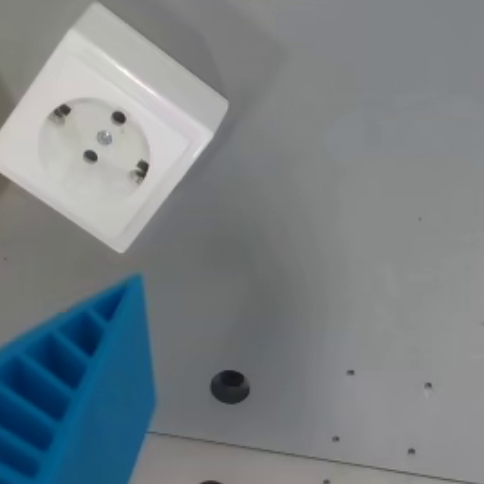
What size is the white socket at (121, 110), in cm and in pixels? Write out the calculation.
True size ≈ 7.4 cm
Edges: (50, 205), (165, 52)
Size in the image = √((165 - 50)² + (205 - 52)²) = 191 px
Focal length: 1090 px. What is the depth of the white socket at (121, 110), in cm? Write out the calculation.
Depth = focal length · true size / size in the image = 1090 · 7.4 / 191 = 42.2 cm
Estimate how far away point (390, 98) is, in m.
0.438
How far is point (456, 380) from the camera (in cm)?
49.3
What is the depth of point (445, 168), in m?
0.451
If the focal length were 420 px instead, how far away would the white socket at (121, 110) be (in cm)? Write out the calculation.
Depth = focal length · true size / size in the image = 420 · 7.4 / 191 = 16.3 cm
